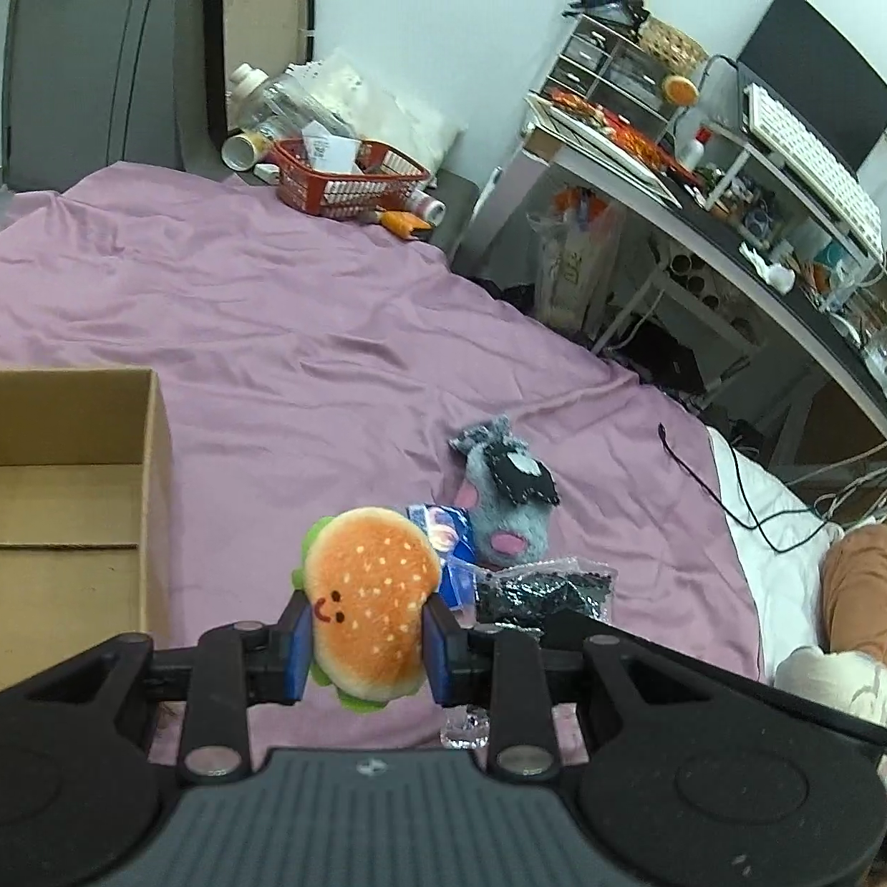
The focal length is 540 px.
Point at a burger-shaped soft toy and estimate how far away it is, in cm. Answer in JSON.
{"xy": [369, 573], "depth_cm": 14.4}
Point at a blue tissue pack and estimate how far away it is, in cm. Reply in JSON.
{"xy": [444, 525], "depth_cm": 35.0}
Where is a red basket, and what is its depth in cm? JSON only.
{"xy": [313, 192], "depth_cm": 61.2}
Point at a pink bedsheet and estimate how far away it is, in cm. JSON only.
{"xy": [321, 356], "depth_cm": 47.2}
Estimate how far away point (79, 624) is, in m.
0.286
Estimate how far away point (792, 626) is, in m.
0.508
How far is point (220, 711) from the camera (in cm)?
7.1
